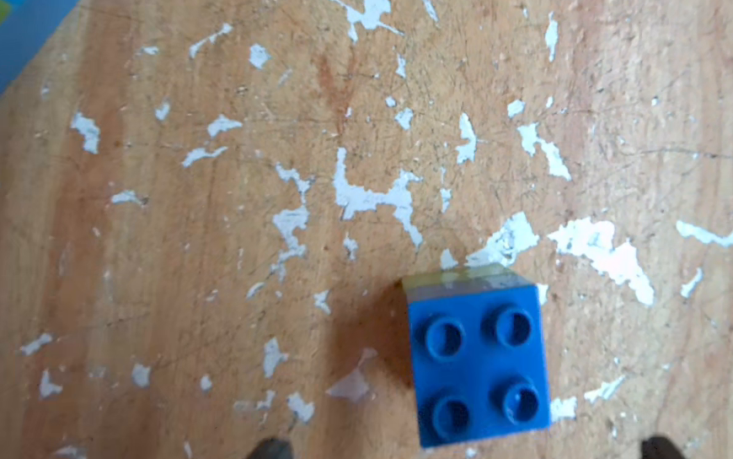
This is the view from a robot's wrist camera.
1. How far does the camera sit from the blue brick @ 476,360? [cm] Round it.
13cm.
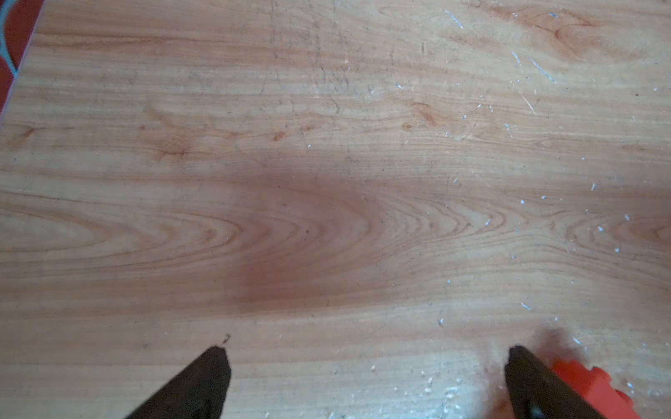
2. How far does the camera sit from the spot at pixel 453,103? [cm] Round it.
22cm.
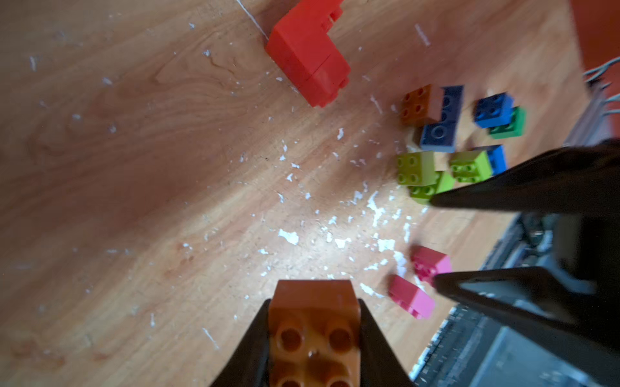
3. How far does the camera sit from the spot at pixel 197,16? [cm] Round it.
16cm.
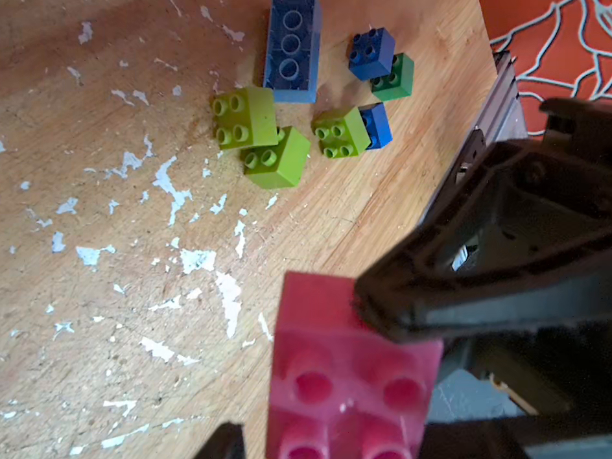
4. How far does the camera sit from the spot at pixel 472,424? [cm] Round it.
14cm.
